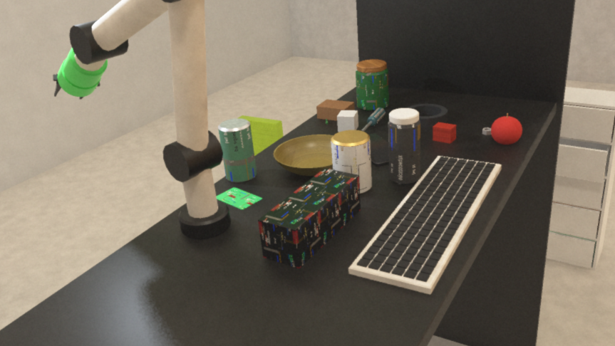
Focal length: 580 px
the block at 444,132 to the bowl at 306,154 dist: 0.3 meters
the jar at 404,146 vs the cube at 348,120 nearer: the jar
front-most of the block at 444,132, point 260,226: point 260,226
